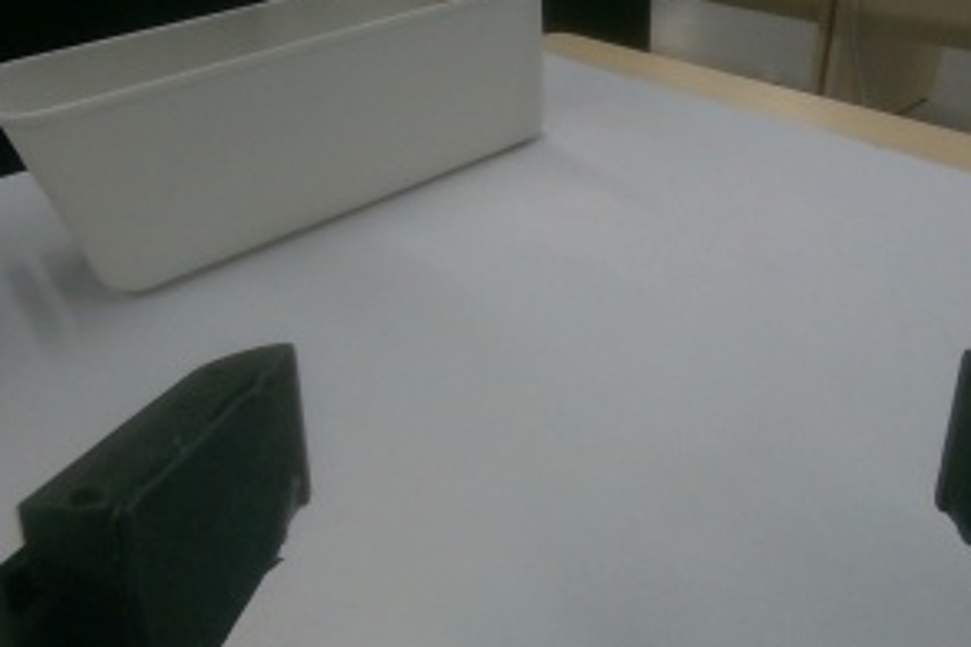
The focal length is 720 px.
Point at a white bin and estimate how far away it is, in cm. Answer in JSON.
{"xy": [222, 127], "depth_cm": 33.0}
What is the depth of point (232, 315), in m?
0.331
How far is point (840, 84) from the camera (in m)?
1.843
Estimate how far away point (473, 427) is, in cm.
26.4
